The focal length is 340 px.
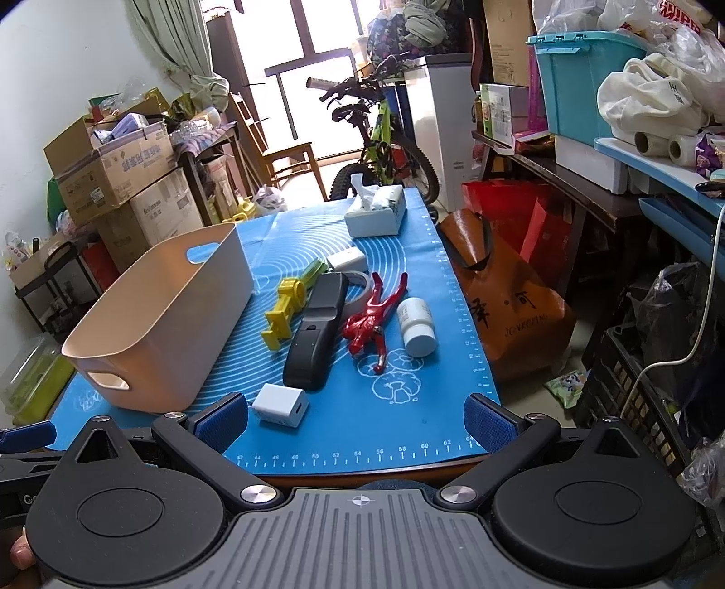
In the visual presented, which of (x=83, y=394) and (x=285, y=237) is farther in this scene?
(x=285, y=237)

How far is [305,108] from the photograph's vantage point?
2.760 meters

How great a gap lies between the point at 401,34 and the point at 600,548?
2365 millimetres

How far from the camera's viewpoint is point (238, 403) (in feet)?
0.398

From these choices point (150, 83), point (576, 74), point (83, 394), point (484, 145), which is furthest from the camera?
point (150, 83)

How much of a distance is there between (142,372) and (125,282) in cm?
25.0

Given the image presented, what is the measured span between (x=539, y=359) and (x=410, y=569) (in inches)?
32.69

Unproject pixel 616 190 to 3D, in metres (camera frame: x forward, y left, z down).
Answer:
(0.537, -0.544, -0.277)

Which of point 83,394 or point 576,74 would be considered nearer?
point 83,394

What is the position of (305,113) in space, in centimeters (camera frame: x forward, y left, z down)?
(278.4, 54.7, -197.9)

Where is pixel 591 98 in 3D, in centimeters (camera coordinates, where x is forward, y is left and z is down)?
(47.3, -47.7, -46.2)

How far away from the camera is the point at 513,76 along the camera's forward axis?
2.641ft

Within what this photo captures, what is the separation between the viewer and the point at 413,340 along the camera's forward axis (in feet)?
1.099

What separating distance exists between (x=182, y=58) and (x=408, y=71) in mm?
1362

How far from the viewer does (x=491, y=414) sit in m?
0.107

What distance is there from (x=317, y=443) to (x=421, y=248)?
35.5 cm

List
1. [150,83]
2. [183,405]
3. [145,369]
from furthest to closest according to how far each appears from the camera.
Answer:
[150,83]
[183,405]
[145,369]

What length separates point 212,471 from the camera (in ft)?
0.210

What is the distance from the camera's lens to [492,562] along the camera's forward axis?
4.0 cm

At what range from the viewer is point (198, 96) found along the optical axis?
1526mm

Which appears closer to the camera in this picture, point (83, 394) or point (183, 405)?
point (183, 405)

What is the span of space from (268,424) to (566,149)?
34.55 inches

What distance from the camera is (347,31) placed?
2.255 m
